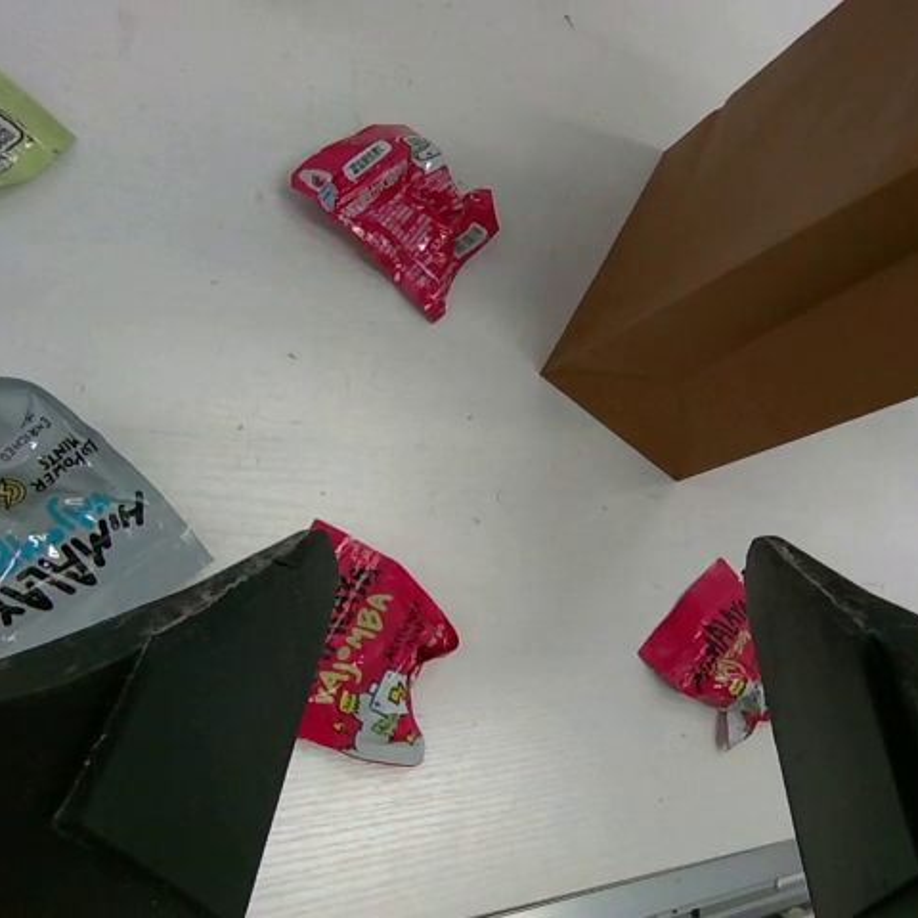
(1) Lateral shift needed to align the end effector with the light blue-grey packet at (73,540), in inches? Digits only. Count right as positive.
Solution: -7.4
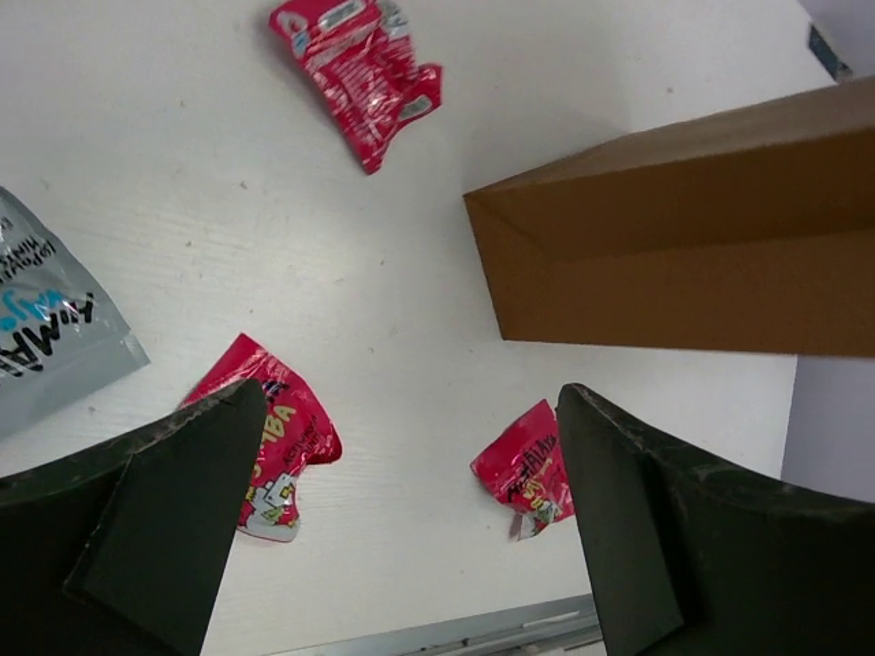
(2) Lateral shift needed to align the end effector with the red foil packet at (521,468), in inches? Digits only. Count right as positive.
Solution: 3.0
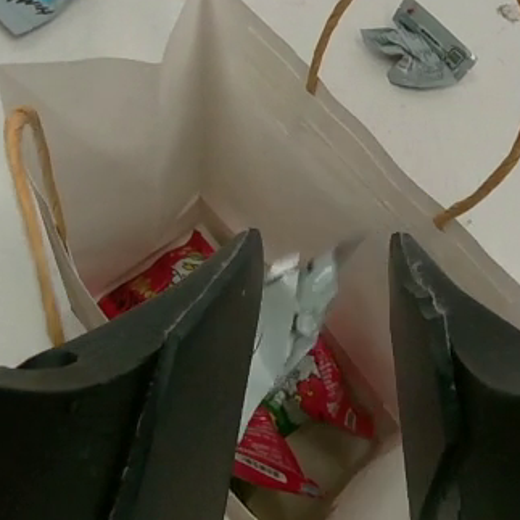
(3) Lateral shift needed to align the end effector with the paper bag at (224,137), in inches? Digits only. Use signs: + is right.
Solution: -2.5
